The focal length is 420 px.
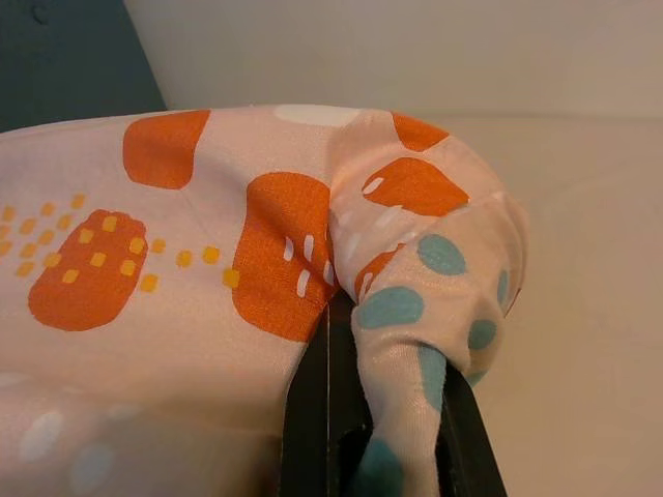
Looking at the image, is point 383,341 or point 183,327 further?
point 183,327

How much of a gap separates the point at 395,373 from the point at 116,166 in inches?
4.17

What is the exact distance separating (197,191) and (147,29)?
0.90 meters

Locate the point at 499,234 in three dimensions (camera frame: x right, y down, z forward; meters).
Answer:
(0.039, -0.002, 0.097)

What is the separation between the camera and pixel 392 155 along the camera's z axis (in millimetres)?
117

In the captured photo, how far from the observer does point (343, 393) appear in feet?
0.23

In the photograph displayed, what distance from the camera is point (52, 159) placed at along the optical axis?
13.5cm

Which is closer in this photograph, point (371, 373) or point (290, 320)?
point (371, 373)

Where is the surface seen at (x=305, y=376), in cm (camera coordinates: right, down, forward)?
(-0.5, 2.3, 7.4)

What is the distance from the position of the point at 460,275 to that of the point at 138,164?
0.10 meters

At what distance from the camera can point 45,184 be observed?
0.13 meters

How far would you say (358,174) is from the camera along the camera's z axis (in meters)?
0.11

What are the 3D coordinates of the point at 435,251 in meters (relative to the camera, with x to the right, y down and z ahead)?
(0.019, 0.001, 0.079)

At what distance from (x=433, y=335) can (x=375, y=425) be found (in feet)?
0.05

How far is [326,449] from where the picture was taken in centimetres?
6.2

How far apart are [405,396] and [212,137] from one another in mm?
85

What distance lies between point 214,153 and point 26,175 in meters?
0.07

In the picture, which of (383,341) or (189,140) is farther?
(189,140)

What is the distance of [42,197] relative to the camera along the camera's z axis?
0.433 feet

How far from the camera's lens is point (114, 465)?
7.1cm

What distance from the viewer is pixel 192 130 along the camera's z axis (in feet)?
0.38
